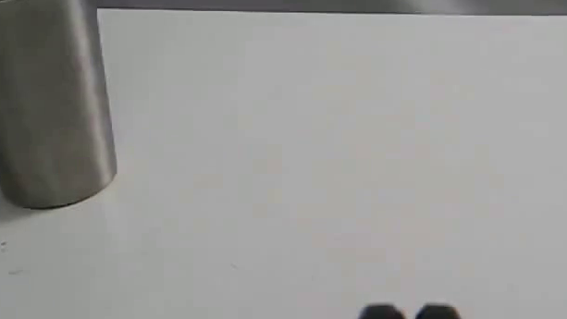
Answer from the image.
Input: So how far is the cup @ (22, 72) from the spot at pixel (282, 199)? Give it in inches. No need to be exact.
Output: 6 inches
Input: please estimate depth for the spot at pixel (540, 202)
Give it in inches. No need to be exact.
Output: 18 inches
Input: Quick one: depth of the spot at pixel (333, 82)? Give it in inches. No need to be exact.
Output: 23 inches
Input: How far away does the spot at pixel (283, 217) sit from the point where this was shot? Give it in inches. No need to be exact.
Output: 18 inches
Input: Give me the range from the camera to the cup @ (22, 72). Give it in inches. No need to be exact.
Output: 17 inches
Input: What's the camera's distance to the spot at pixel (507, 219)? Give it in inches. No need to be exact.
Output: 17 inches
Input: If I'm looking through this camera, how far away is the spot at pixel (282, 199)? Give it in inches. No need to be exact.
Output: 18 inches
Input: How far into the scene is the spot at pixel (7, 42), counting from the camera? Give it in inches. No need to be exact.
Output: 16 inches
